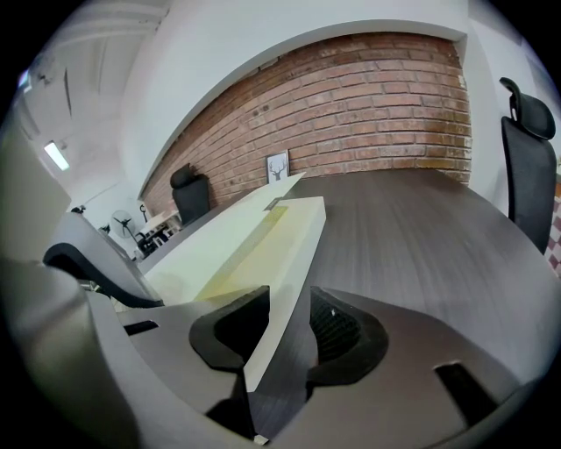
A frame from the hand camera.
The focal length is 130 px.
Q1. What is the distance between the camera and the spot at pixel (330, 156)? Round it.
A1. 60 centimeters from the camera.

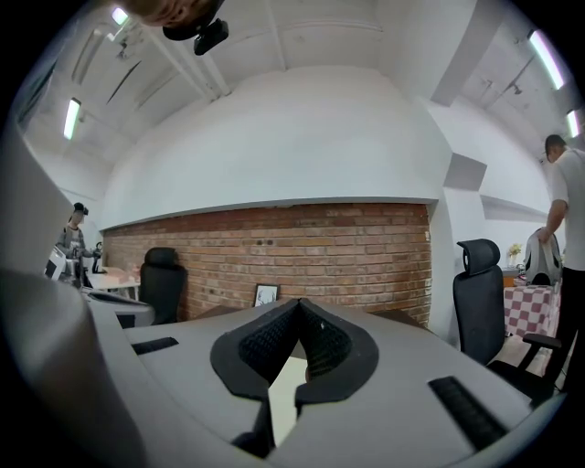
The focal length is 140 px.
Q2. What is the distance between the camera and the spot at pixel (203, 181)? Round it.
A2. 84 centimeters from the camera.

